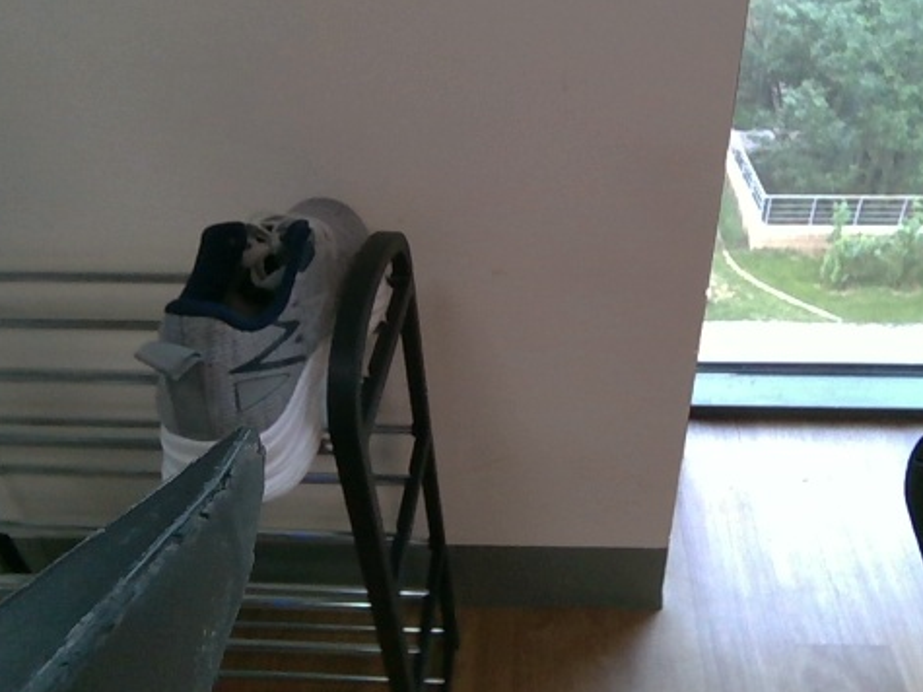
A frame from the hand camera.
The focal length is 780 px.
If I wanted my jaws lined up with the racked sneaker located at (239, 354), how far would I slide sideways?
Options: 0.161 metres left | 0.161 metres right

0.161 metres left

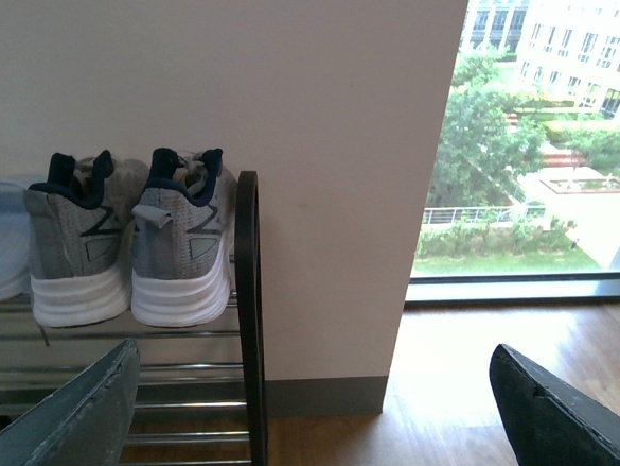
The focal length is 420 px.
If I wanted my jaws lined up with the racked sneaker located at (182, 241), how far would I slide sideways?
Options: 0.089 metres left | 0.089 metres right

0.089 metres left

